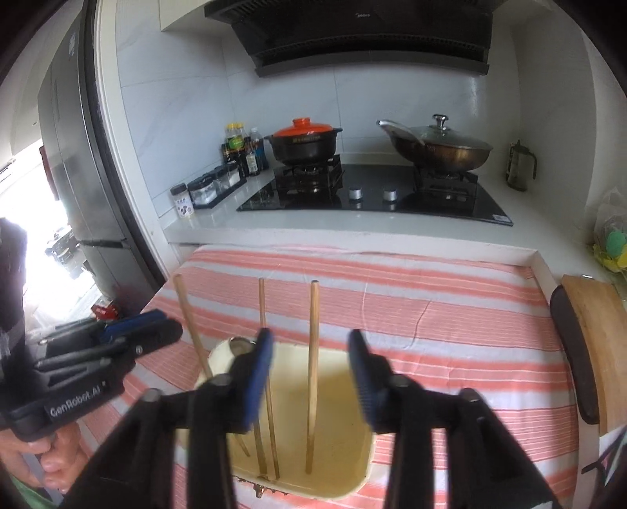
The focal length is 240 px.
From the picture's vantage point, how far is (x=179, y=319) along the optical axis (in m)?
0.425

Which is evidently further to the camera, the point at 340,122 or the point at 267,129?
the point at 267,129

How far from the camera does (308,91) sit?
0.789 meters

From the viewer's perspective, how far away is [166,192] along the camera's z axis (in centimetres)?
66.4

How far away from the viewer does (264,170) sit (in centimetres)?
100.3

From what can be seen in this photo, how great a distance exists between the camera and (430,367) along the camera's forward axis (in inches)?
11.25

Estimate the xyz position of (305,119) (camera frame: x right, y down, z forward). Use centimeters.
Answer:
(-1.1, -47.2, 64.6)

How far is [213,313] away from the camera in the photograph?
1.402ft

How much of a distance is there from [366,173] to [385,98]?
1.142ft

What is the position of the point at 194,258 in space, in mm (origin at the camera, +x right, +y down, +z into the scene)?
(-311, -34, 599)

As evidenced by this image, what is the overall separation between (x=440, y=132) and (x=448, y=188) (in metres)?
0.163

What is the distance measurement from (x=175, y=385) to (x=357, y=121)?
1022 millimetres

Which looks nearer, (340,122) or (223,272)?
(223,272)

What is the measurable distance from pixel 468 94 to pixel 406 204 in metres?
0.634

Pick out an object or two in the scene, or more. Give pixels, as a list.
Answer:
- chopsticks [314, 352]

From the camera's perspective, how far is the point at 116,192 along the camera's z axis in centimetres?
53.2

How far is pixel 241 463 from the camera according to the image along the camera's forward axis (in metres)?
0.211

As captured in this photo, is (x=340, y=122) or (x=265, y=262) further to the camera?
(x=340, y=122)
